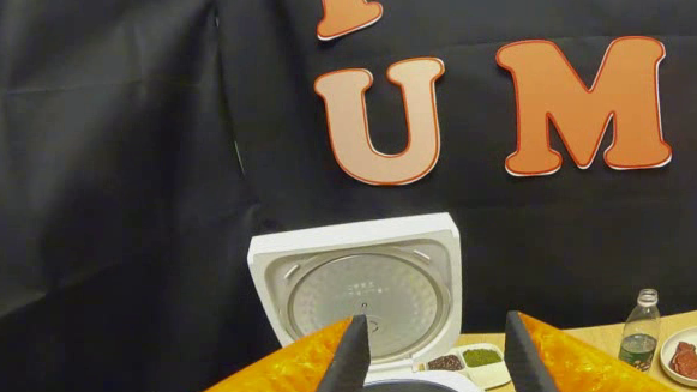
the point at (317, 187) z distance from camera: 39.6 in
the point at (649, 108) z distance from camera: 22.4 in
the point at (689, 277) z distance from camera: 23.7 in
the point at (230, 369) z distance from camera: 35.8 in
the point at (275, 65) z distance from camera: 38.4 in
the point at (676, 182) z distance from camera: 22.9 in
